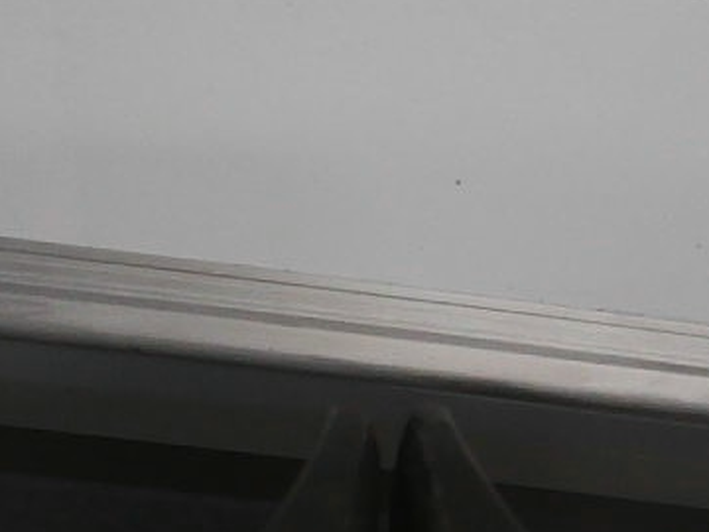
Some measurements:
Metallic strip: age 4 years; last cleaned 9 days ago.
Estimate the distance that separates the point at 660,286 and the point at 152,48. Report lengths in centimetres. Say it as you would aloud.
twelve centimetres
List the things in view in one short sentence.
A pale flat surface, a metallic strip along its edge, a dark area below, and dark gripper fingers are in view.
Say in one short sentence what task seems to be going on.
The gripper is near a pale panel with a metallic edge, but no clear task can be made out.
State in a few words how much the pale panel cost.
Can't tell from the photo.
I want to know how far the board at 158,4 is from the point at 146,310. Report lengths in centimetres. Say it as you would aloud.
seven centimetres
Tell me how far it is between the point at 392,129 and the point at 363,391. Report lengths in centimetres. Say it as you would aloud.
six centimetres
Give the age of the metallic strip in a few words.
4 years
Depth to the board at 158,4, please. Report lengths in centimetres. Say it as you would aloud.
twenty-one centimetres
